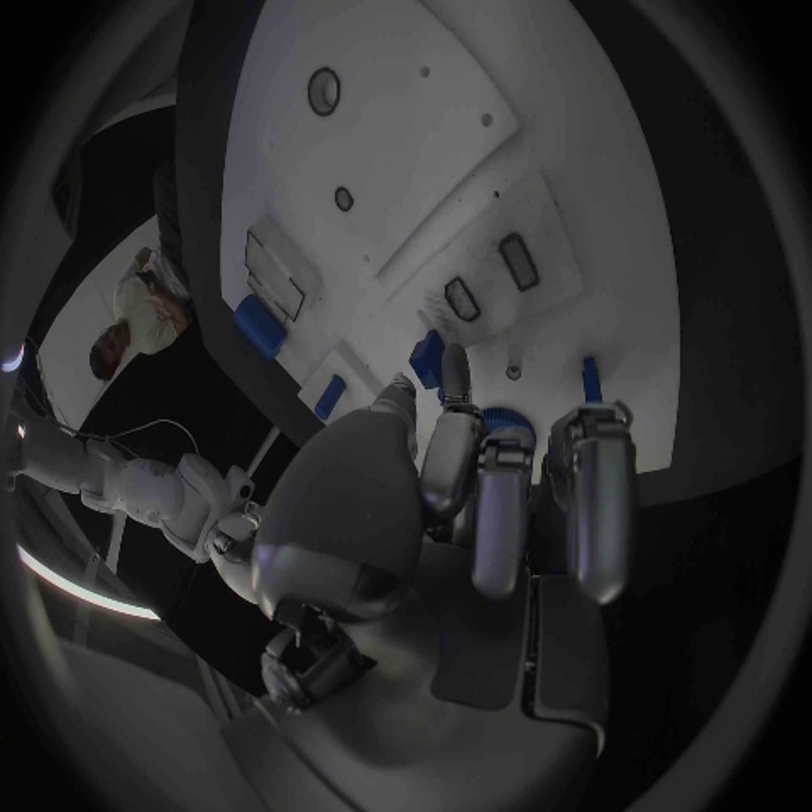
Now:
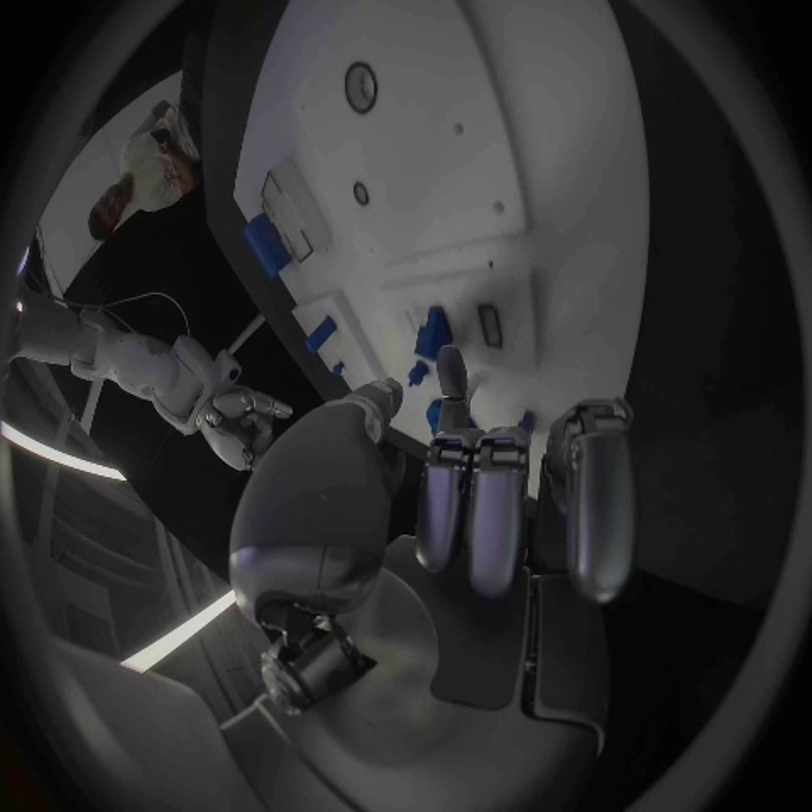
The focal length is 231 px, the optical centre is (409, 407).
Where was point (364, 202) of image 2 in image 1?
[348, 206]
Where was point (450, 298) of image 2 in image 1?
[465, 258]
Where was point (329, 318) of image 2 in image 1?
[335, 377]
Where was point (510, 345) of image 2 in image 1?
[547, 273]
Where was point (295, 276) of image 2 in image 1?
[293, 352]
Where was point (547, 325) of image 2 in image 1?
[574, 228]
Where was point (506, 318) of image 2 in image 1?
[533, 240]
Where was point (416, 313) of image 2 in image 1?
[430, 305]
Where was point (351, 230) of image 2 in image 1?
[340, 257]
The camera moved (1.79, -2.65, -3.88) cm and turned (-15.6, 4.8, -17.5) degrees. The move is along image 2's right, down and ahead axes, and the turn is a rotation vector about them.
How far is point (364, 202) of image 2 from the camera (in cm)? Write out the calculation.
In image 1: (348, 206)
Lens distortion: too large to triangulate
Depth ≈ 11.7 cm
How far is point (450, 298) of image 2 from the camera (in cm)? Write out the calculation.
In image 1: (465, 258)
Lens distortion: too large to triangulate
Depth ≈ 13.0 cm
